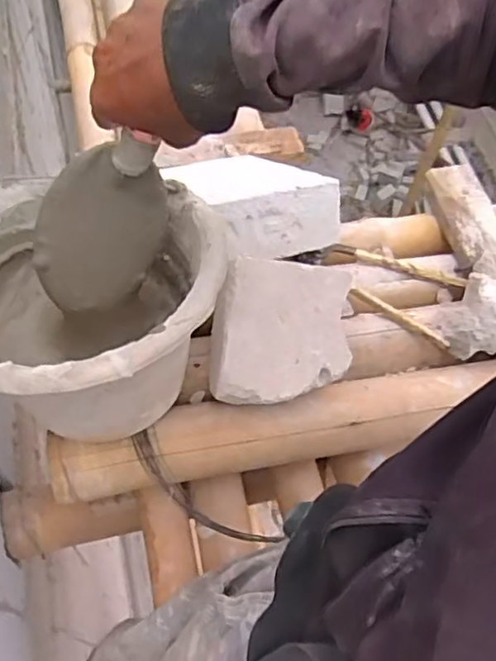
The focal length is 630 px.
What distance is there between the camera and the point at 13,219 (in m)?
0.579

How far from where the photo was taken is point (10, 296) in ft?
1.913

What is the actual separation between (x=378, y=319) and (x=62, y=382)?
395 millimetres

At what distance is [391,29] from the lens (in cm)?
33.0

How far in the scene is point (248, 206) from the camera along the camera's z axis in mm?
647

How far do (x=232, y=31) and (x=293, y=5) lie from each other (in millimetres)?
35

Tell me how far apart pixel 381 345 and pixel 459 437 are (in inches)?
14.89

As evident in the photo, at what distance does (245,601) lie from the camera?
1.634 feet

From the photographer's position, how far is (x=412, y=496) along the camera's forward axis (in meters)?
0.322

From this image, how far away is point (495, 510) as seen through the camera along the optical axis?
23.5 cm

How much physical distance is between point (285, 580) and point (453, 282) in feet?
1.486

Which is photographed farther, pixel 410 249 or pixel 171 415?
pixel 410 249

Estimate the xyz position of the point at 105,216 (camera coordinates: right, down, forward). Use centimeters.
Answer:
(-11.4, -9.1, 50.2)

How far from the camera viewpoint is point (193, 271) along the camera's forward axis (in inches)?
21.73

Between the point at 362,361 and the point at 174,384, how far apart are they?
0.756 ft

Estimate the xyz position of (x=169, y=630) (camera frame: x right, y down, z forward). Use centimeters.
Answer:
(-7.5, 28.9, 60.1)

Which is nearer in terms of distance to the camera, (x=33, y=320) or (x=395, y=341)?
(x=33, y=320)

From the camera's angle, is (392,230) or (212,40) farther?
(392,230)

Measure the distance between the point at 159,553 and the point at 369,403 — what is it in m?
0.265

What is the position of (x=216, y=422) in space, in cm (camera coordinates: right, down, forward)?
(-3.1, 9.0, 61.2)

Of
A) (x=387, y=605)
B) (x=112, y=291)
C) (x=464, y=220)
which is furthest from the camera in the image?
(x=464, y=220)

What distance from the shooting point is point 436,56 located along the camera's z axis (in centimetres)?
33.9

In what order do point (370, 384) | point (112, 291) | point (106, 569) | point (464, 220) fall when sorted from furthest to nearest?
point (106, 569)
point (464, 220)
point (370, 384)
point (112, 291)
